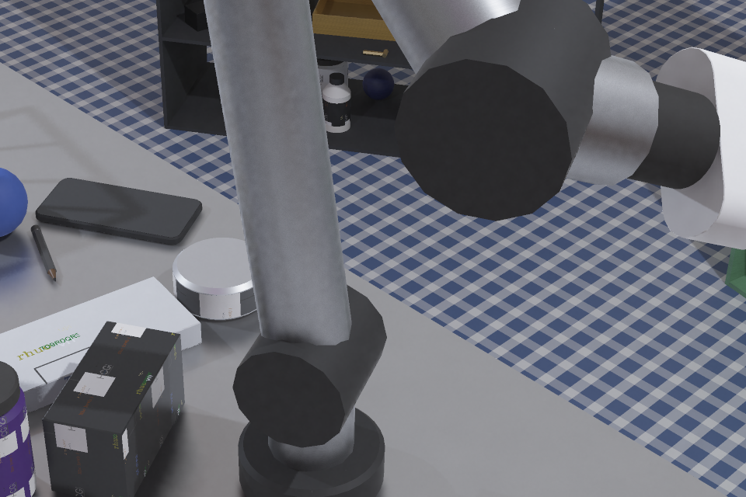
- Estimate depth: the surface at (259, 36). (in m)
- Around 0.94 m.
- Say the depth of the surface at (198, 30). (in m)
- Around 3.03 m.
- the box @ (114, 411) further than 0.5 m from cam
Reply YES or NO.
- YES.
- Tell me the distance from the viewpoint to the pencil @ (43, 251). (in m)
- Around 1.40 m.
